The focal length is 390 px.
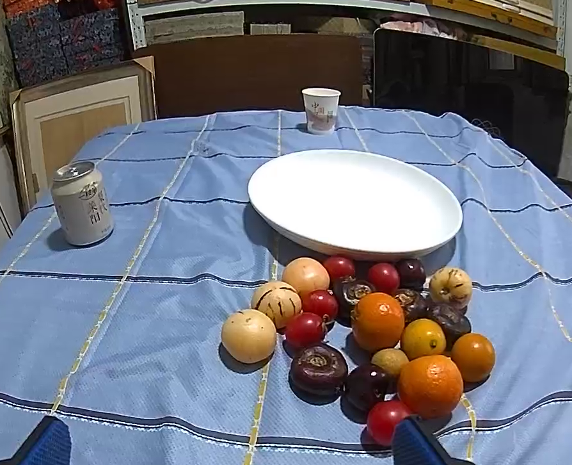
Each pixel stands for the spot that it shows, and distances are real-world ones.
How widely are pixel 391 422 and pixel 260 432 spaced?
0.09 metres

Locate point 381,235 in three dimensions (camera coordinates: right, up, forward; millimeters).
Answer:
(108, -1, 437)

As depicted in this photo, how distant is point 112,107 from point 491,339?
1523 mm

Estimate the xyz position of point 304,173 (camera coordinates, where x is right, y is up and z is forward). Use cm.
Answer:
(2.6, 8.2, 54.4)

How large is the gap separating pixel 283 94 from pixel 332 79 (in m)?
0.21

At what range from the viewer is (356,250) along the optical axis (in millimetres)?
361

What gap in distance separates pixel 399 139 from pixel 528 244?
14.58 inches

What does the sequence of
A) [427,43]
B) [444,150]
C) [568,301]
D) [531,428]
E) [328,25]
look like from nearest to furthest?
[531,428]
[568,301]
[444,150]
[427,43]
[328,25]

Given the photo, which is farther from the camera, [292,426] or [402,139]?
[402,139]

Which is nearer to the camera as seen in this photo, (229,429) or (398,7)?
(229,429)

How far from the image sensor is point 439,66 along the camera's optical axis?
141.0 cm

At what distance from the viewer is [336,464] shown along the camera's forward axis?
21.4cm

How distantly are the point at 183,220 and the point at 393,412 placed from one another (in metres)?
0.34

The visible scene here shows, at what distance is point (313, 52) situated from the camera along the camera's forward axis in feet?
4.80

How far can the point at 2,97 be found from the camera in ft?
4.40

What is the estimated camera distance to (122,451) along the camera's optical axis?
213mm

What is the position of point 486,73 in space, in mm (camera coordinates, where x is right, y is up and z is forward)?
(852, 701, 1419)

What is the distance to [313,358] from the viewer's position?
0.27 m

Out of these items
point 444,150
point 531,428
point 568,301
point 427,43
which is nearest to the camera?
point 531,428

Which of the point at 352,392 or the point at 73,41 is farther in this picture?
the point at 73,41

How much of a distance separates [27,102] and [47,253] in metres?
1.37

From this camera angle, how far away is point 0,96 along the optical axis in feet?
4.36

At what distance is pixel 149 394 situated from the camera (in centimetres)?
25.7
